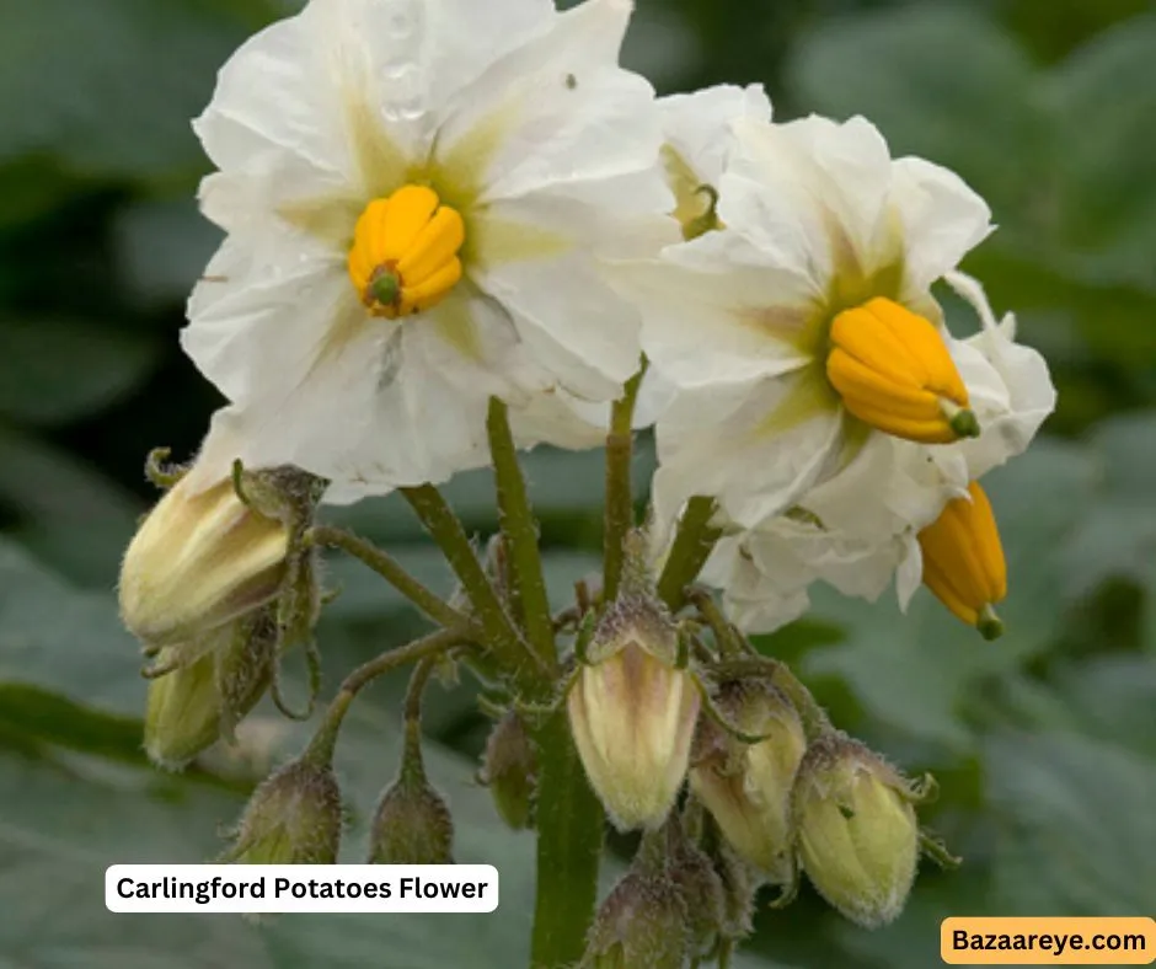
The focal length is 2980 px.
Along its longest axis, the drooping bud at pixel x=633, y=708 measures 0.6 inches.
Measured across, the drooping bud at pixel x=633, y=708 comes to 0.3 inches.
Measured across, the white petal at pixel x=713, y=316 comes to 0.4 inches.
